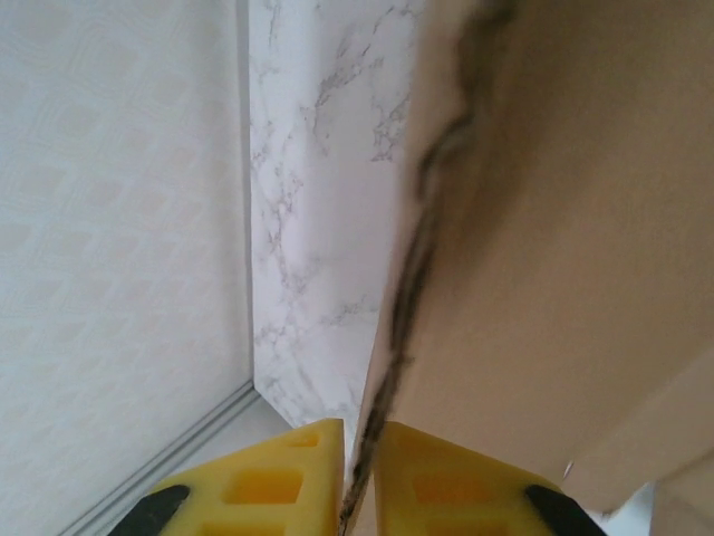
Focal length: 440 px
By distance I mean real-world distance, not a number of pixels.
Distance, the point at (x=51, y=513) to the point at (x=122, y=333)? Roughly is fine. 13 inches
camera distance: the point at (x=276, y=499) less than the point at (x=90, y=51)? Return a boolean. true
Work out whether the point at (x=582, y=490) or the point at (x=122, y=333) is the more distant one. the point at (x=122, y=333)
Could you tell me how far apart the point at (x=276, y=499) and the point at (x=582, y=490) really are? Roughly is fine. 13 inches
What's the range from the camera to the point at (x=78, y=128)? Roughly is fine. 12 inches
